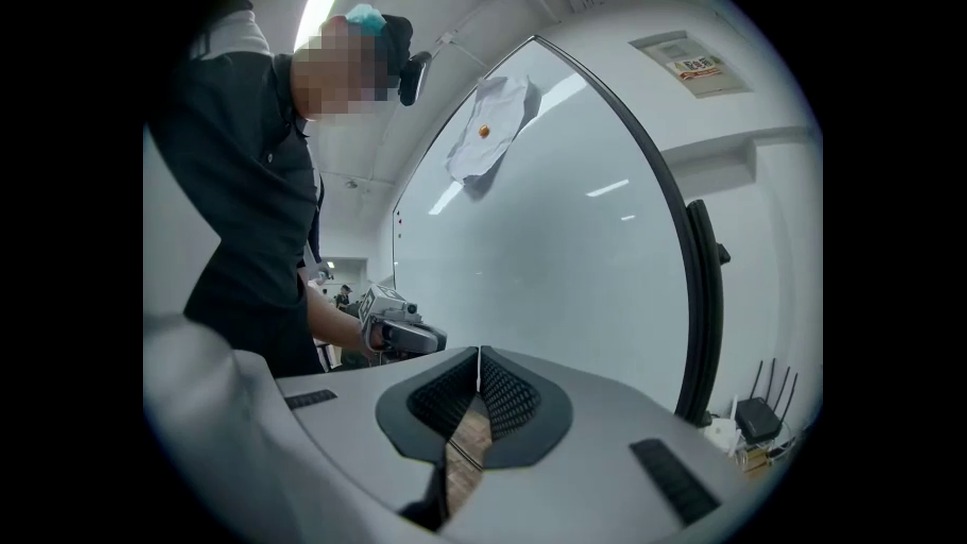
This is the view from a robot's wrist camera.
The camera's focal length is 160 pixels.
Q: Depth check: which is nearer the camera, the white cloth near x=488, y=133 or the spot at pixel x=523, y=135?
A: the spot at pixel x=523, y=135
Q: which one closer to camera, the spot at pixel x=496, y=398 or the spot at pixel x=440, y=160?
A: the spot at pixel x=496, y=398
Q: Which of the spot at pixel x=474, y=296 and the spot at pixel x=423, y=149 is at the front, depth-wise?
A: the spot at pixel x=474, y=296
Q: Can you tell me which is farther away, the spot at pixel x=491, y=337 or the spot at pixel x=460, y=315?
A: the spot at pixel x=460, y=315
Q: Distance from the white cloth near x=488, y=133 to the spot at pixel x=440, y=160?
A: 23.9 cm
